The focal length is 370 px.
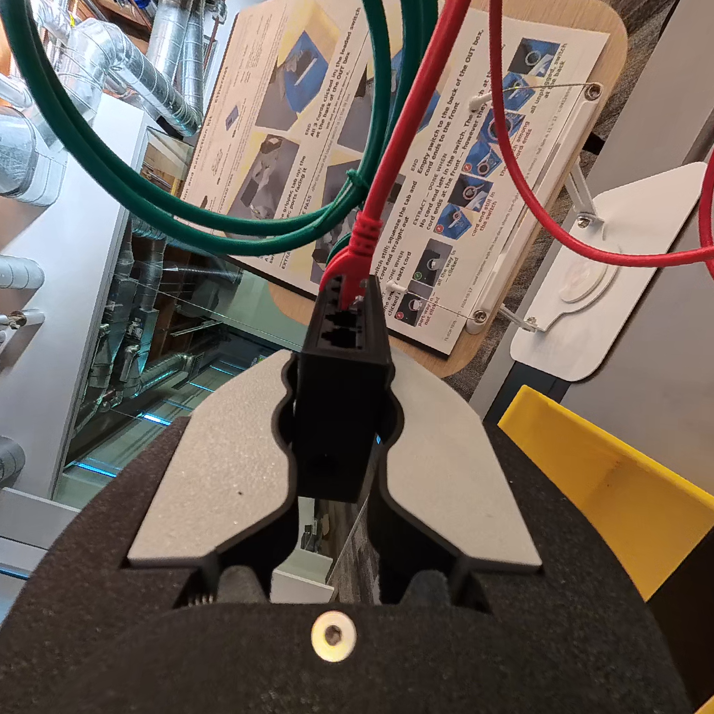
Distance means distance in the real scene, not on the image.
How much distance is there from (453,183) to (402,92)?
0.26 metres

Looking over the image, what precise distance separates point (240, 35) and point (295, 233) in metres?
0.50

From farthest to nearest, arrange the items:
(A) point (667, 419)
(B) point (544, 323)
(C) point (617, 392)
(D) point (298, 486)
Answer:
(B) point (544, 323), (C) point (617, 392), (A) point (667, 419), (D) point (298, 486)

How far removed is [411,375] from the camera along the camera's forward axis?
11.2 cm

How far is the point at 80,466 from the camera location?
12.342ft

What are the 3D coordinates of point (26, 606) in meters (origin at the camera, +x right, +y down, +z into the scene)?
(-0.050, 0.038, 0.051)

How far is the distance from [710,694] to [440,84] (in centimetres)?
46.9

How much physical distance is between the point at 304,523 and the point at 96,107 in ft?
13.49

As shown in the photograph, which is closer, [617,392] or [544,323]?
[617,392]

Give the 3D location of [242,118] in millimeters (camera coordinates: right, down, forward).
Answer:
(-136, -278, 445)

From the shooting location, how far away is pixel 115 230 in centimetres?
245.1

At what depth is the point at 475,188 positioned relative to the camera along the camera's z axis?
1.151ft

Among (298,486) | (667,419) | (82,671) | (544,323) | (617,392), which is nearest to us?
(82,671)

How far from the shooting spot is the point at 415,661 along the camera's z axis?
0.149 feet

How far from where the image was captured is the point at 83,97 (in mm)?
2134

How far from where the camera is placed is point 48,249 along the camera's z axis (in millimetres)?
2423

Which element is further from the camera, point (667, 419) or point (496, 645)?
point (667, 419)

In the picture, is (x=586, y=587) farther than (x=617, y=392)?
No

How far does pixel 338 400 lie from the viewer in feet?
0.33

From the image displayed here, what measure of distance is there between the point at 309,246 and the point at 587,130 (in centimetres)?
25.9

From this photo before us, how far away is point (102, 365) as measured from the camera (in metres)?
3.40

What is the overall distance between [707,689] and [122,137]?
3147 millimetres

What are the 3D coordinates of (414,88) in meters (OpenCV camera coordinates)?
(0.014, -0.068, 0.099)
